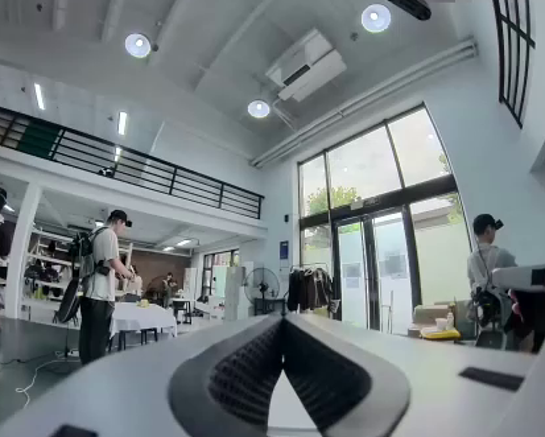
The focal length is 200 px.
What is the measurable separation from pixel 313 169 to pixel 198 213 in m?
3.098

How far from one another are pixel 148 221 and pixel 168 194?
0.954m

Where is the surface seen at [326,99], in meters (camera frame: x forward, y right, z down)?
(4.495, 1.360, -3.022)

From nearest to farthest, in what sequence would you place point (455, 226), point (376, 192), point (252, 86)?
point (455, 226), point (376, 192), point (252, 86)

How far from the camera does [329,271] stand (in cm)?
413.6

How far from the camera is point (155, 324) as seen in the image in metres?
1.637

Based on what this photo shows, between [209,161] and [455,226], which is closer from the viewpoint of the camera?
[455,226]

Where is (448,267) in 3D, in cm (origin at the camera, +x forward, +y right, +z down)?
(254.0, 283.1, 80.8)

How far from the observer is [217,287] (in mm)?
7128

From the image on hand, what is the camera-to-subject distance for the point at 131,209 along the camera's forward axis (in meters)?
3.446

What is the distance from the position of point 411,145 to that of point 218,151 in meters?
4.817

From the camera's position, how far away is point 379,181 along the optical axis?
3.706 metres

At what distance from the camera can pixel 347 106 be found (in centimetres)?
373.6

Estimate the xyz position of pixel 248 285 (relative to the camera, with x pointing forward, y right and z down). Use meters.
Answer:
(5.197, -0.643, 1.815)

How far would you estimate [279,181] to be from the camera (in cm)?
562.4

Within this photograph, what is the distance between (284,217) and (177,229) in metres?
2.867

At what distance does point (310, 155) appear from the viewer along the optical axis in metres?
5.150

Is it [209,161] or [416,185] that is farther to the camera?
[209,161]

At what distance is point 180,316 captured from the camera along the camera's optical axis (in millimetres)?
5694

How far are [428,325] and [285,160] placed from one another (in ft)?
16.564

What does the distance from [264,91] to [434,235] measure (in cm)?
511.7

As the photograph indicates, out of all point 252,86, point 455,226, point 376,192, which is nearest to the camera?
point 455,226

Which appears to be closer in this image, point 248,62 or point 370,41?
point 370,41
